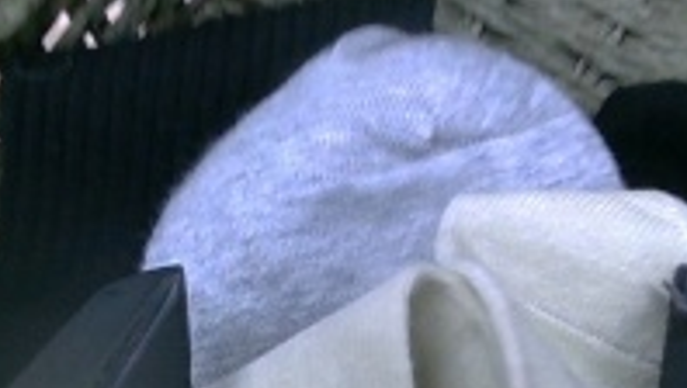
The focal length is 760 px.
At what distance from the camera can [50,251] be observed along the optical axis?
13.7 centimetres

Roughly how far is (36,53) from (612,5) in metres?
0.114

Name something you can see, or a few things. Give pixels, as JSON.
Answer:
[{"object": "grey sock", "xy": [355, 168]}]

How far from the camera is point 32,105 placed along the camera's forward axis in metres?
0.138

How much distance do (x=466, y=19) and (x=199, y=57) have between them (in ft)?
0.197

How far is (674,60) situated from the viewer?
15.3 centimetres

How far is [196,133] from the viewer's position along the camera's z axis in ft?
0.463

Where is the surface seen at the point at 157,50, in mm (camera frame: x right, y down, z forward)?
(-33, -26, 139)

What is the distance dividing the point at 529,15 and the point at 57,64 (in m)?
0.095

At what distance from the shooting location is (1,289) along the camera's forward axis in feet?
0.470

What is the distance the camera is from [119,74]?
0.139 meters

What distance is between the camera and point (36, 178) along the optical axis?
0.141 meters

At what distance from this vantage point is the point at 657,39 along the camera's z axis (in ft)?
0.510

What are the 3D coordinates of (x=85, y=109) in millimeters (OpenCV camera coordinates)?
(-46, -15, 139)
